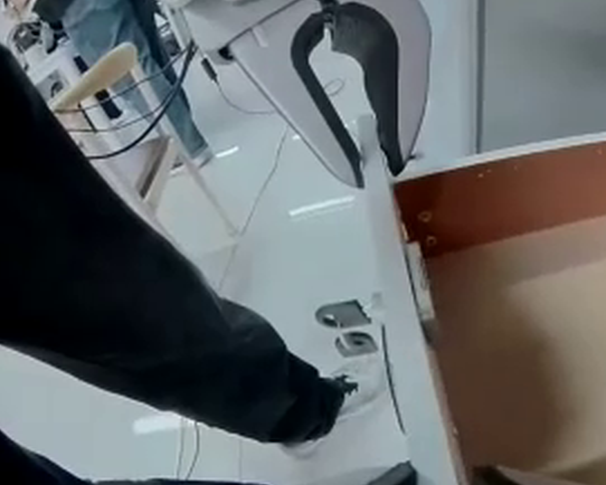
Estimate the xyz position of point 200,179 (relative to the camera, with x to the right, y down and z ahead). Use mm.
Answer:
(-328, -197, 1150)

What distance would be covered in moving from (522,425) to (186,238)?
1.36 meters

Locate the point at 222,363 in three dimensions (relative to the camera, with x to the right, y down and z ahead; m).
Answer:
(-0.113, 0.155, 0.458)

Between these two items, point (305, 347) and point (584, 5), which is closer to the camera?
point (584, 5)

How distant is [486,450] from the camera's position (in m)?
0.18

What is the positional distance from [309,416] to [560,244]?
20.36 inches

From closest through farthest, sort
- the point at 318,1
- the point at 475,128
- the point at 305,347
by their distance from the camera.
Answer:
the point at 318,1, the point at 475,128, the point at 305,347

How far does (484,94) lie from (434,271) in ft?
1.54

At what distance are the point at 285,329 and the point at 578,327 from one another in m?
0.80

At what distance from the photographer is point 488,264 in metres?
0.27

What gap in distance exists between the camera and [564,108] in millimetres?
550

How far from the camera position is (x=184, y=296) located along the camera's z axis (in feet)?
1.37

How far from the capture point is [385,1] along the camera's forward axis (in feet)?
0.52

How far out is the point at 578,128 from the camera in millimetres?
574

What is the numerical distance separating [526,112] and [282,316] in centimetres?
78.8

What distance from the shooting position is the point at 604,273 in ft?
0.69

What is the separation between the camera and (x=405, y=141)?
0.18m

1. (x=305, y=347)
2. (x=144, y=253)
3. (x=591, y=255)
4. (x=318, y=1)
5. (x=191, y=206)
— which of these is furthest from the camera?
(x=191, y=206)

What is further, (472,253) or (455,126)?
(455,126)

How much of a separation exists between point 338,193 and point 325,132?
106.0cm

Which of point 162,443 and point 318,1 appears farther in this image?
point 162,443

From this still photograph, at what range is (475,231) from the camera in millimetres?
270

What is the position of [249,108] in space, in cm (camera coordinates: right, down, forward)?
(-32.0, -73.4, 196.6)
